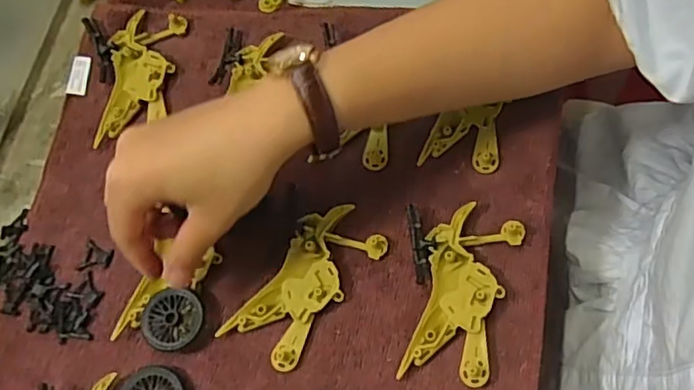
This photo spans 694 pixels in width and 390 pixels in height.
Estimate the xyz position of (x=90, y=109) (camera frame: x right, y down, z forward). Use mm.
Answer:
(-182, -62, 443)

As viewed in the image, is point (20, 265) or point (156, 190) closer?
point (156, 190)

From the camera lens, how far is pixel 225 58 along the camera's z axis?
1.388ft

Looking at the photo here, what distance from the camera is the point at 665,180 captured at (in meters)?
0.390

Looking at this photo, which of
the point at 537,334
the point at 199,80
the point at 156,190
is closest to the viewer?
the point at 156,190

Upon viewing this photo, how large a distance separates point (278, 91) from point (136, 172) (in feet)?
0.256

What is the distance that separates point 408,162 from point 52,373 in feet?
0.824

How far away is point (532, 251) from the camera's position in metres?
0.346

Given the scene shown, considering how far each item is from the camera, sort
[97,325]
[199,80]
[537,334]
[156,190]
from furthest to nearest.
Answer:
[199,80] → [97,325] → [537,334] → [156,190]

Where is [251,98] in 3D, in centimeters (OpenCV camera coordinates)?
(-4.6, -4.8, 29.5)

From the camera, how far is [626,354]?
336 mm

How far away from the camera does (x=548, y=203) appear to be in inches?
14.13

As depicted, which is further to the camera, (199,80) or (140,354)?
(199,80)

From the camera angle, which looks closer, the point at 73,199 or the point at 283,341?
the point at 283,341

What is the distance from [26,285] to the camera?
15.67 inches

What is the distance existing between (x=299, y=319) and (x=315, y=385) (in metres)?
0.039

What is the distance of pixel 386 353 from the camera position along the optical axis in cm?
34.4

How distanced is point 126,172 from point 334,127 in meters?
0.102

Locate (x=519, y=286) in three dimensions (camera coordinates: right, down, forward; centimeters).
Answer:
(10.2, 5.4, 34.2)

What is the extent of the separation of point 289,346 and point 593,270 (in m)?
0.209

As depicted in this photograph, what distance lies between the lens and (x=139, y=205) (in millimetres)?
302

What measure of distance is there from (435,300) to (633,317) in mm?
119

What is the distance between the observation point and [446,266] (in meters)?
0.348
